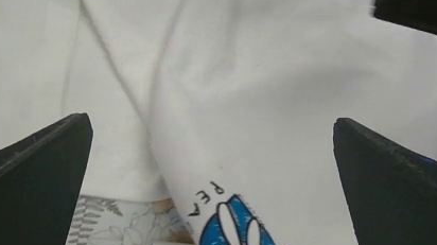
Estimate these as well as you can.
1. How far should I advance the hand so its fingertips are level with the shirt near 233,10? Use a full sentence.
In the gripper's forward direction, the gap from the tips to the shirt near 233,10 measures 7 inches.
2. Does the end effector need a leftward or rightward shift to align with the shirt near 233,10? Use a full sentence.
For alignment with the shirt near 233,10, the direction of travel is right.
